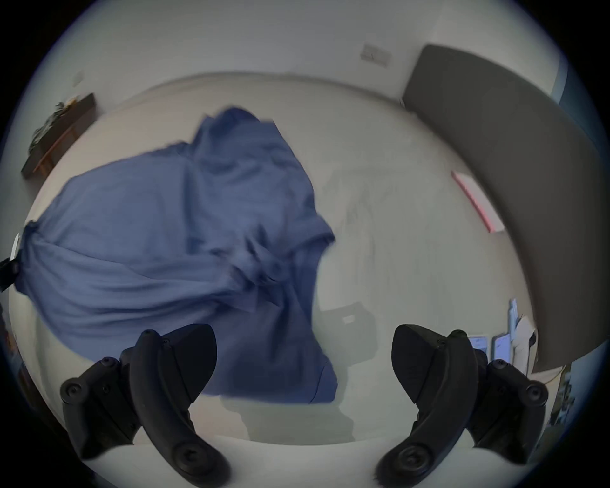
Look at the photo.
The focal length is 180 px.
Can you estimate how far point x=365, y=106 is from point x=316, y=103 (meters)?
I'd say 0.234 m.

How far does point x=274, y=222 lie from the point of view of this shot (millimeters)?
That's 198 mm.

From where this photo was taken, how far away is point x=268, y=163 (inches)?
About 9.7 in.

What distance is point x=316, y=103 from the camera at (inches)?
It's roughly 17.7 in from the lens.

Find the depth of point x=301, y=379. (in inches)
It's about 5.1 in away.

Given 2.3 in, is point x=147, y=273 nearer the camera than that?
No

